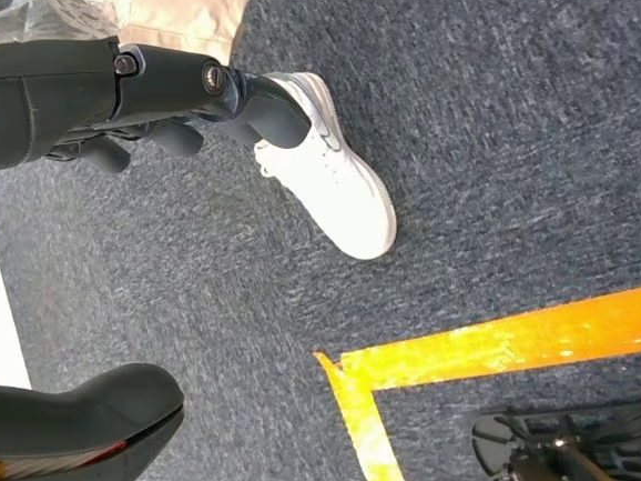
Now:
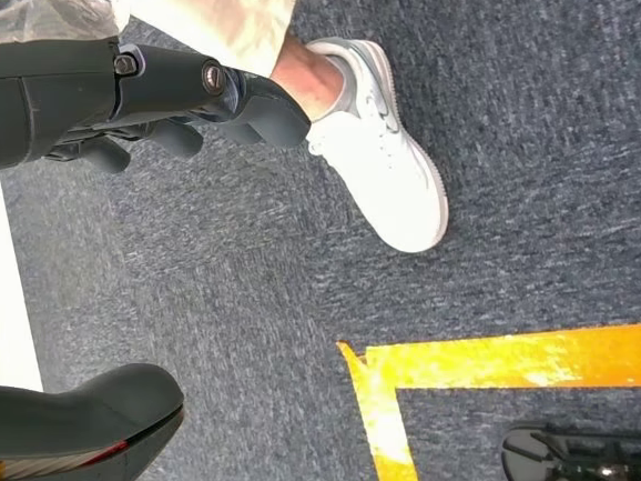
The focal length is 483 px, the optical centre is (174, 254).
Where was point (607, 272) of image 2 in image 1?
[537, 259]
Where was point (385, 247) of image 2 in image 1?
[345, 257]
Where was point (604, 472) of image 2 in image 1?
[558, 444]
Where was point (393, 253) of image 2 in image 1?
[353, 262]
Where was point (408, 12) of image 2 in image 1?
[339, 45]
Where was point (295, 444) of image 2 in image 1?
[287, 459]
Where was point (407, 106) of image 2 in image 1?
[349, 126]
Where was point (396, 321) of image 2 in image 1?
[364, 326]
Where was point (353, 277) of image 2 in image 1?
[321, 288]
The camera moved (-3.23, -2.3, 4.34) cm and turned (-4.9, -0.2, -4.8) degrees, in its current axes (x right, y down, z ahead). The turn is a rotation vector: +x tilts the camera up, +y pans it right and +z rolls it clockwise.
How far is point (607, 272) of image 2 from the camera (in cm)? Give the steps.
In image 1: (537, 259)
Lens distortion: too large to triangulate
Estimated depth ≈ 46.0 cm
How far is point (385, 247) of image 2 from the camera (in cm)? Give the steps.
In image 1: (345, 257)
Lens distortion: small
With the camera's turn undone = (345, 257) rotated by (4.9, 0.2, 4.8) degrees = (348, 230)
Shift in x = 348 − 385 = -37 px
Pixels from centre = 348 − 174 = 174 px
Depth = (focal length × move right − pixels from centre × move ahead) ÷ shift = (483 × (-3.23) − 174 × 4.34) ÷ (-37) = (-1560.09 − 755.16) ÷ (-37) = -2315.25 ÷ (-37) = 62.6 cm
